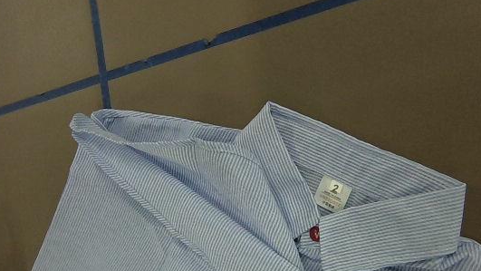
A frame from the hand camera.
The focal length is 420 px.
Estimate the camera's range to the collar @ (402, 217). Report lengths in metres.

about 0.303 m

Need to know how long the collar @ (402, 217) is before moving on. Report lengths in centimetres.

about 14.7 cm

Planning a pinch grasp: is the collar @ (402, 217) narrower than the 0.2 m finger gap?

yes

